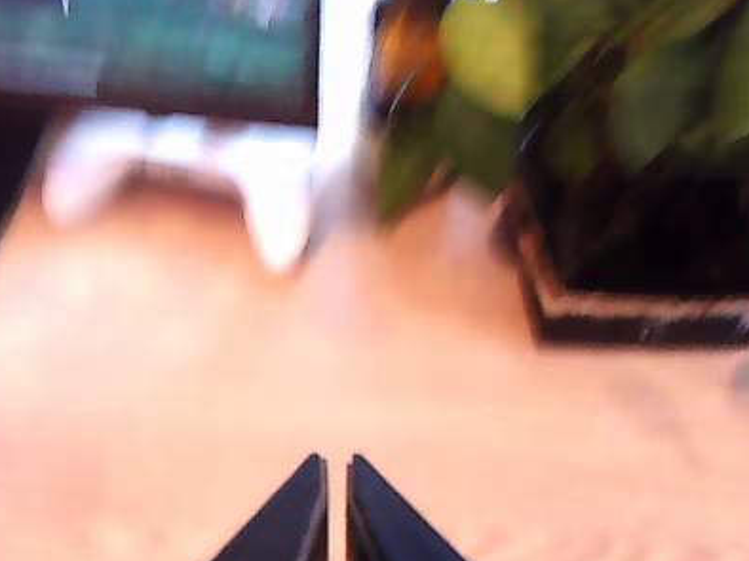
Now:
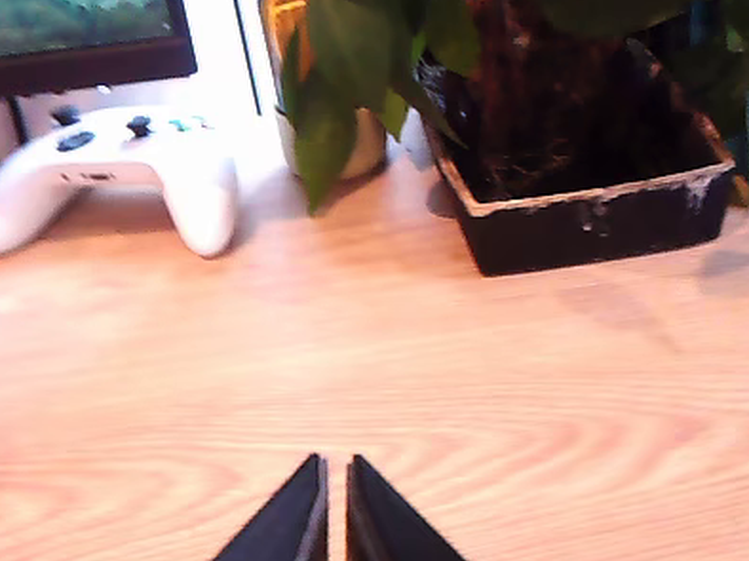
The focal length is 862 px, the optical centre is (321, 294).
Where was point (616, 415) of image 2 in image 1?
[643, 531]
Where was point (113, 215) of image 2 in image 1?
[186, 200]
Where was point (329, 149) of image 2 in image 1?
[410, 176]
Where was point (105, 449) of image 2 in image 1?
[191, 487]
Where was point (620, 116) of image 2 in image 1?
[687, 197]
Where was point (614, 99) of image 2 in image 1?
[686, 182]
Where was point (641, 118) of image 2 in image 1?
[705, 200]
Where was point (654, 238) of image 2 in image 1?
[698, 344]
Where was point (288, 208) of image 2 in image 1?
[356, 220]
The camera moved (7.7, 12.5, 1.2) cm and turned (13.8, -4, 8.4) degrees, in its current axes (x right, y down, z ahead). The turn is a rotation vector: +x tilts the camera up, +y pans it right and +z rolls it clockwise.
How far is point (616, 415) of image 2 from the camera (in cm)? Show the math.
Match in image 1: (643, 531)
Lens distortion: small
Corrected for the turn = (643, 531) rotated by (-13.8, 4, -8.4) degrees = (802, 723)
Parallax in y = 723 − 415 = 308 px
Pixels from centre = 723 − 294 = 429 px
Depth = (focal length × move down − pixels from centre × move ahead) / parallax = (862 × 12.5 − 429 × 1.2) / 308 = (10775 − 514.8) / 308 = 10260.2 / 308 = 33.3 cm
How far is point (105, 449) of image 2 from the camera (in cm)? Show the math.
Match in image 1: (191, 487)
Lens distortion: small
Corrected for the turn = (191, 487) rotated by (-13.8, 4, -8.4) degrees = (291, 734)
Parallax in y = 734 − 449 = 285 px
Pixels from centre = 734 − 294 = 440 px
Depth = (focal length × move down − pixels from centre × move ahead) / parallax = (862 × 12.5 − 440 × 1.2) / 285 = (10775 − 528) / 285 = 10247 / 285 = 36.0 cm
